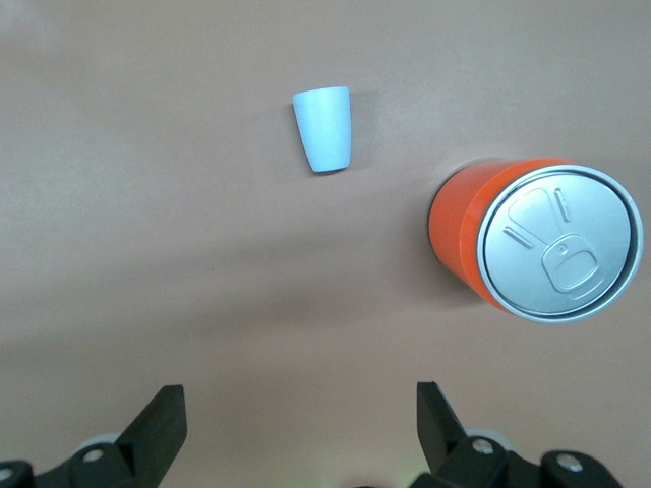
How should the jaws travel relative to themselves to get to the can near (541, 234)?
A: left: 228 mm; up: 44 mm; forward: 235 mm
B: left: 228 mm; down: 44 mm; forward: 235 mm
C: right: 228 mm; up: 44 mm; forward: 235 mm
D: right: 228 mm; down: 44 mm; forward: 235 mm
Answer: C
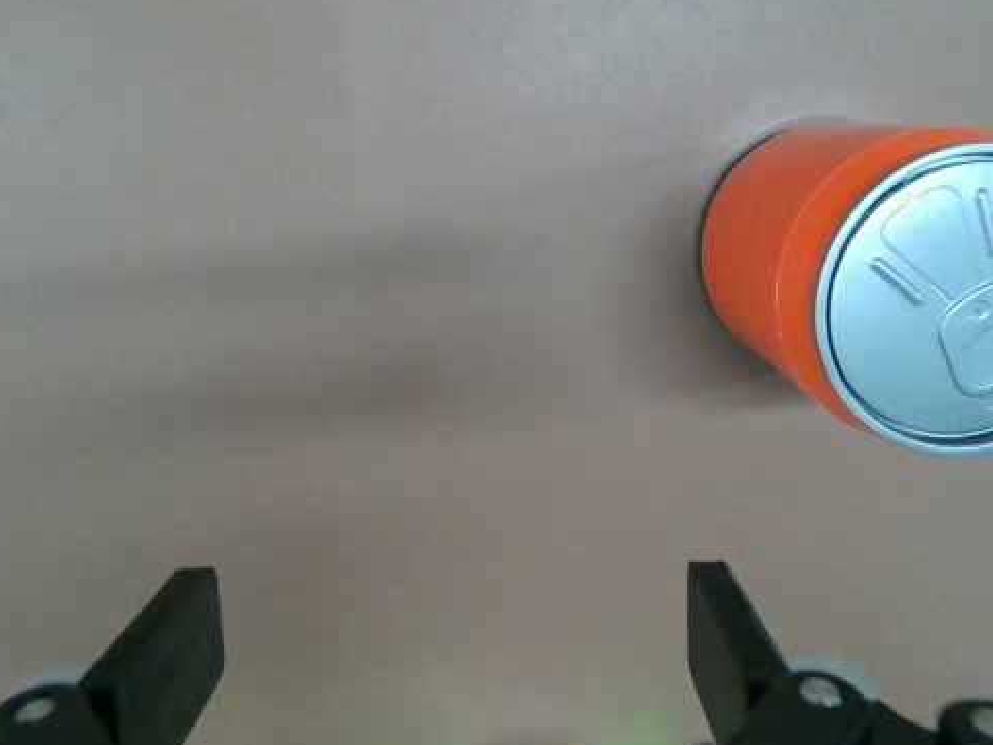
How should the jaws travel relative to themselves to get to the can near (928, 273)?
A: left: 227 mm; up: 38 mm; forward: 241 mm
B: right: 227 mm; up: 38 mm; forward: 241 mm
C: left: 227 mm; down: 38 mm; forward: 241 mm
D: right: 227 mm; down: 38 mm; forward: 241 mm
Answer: B
